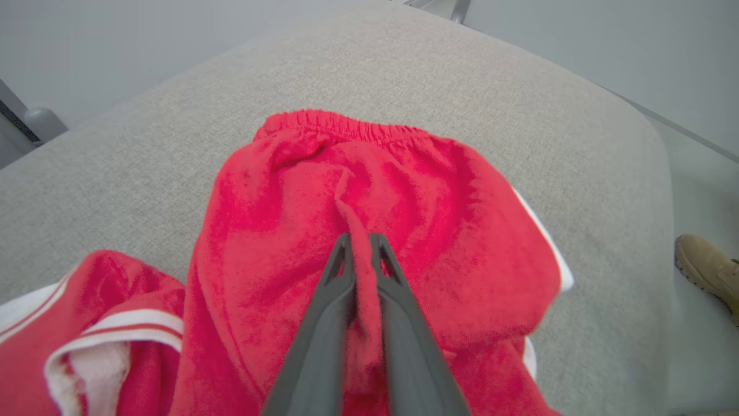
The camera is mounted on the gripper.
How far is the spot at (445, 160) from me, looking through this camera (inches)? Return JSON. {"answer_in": 5.9}
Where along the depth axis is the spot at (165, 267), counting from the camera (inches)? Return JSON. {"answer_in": 5.9}
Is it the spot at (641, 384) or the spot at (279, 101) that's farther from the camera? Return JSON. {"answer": "spot at (279, 101)"}
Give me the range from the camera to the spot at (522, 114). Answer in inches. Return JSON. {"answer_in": 10.5}
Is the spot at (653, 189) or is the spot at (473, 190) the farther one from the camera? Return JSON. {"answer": "spot at (653, 189)"}
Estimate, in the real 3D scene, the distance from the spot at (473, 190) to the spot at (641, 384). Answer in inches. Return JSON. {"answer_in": 5.9}
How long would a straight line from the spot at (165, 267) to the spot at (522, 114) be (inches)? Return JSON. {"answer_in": 12.2}
